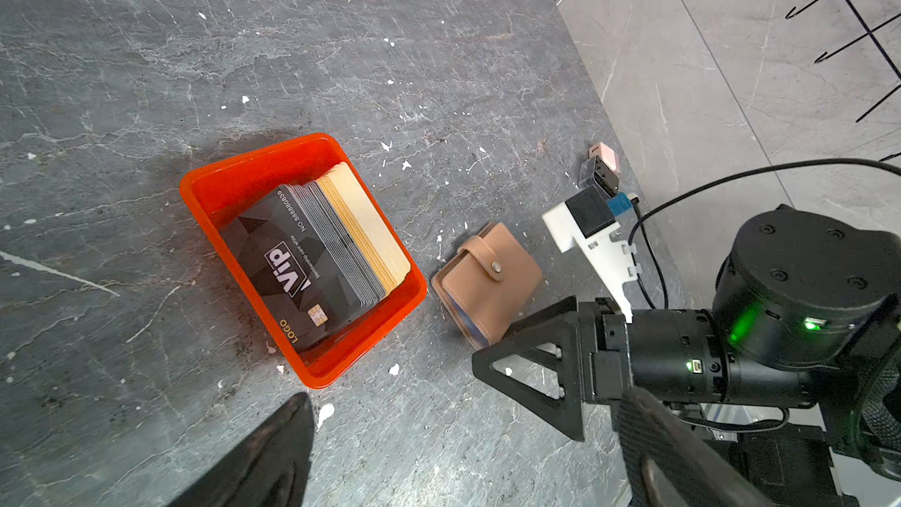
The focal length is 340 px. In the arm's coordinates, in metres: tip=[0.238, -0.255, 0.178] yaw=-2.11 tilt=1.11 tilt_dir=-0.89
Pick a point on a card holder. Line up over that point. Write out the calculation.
Card holder: at (487, 282)
Spot straight below the gripper: (310, 428)
Gap right in the image ≈ 0.122 m
Gap up in the image ≈ 0.107 m
Image right, in the arm's axes = (cos(yaw), sin(yaw)) = (cos(-2.11), sin(-2.11)) = (-0.513, -0.858)
Image up, in the arm's axes = (-sin(yaw), cos(yaw)) = (0.858, -0.513)
Move = gap right × image right + gap up × image up = 0.122 × (-0.513, -0.858) + 0.107 × (0.858, -0.513) = (0.029, -0.160) m
New position = tip + move = (0.238, -0.255) + (0.029, -0.160) = (0.267, -0.415) m
Distance to move = √(0.029² + (-0.160)²) = 0.163 m
Lined up before the move (within 0.02 m)? 0.163 ≥ 0.02, so no
